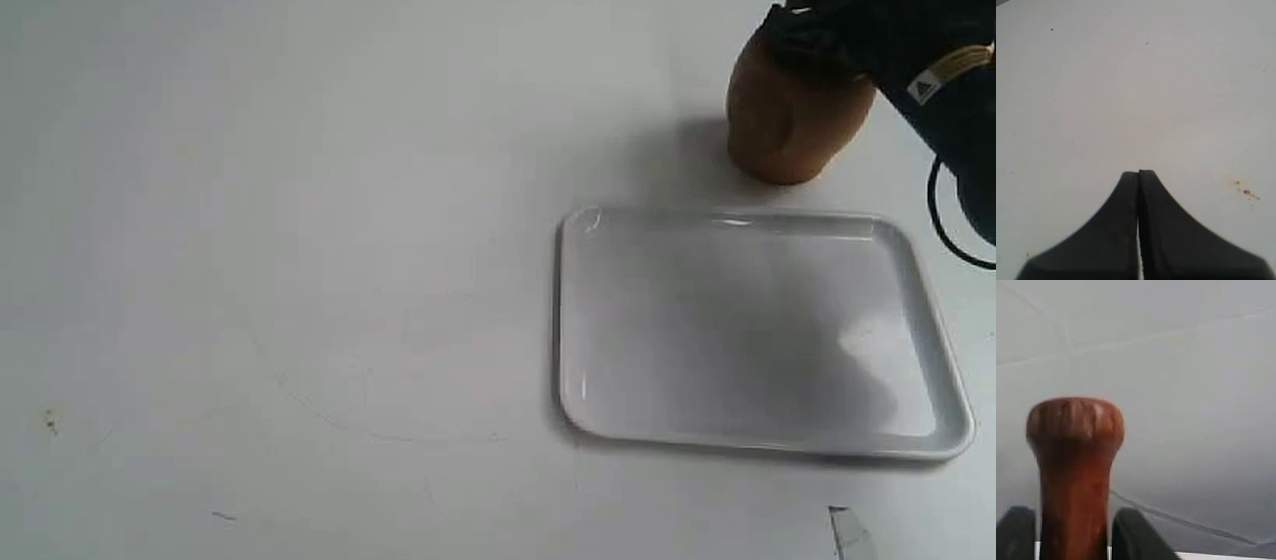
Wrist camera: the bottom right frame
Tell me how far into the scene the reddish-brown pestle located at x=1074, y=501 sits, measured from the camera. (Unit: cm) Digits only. 11.0
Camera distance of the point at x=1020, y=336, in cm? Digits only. 47.1
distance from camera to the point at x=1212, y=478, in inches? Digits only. 19.7
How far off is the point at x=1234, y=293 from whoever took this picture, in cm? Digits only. 45.1
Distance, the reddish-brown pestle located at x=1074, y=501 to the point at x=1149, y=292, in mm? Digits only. 369
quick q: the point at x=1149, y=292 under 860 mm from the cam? yes
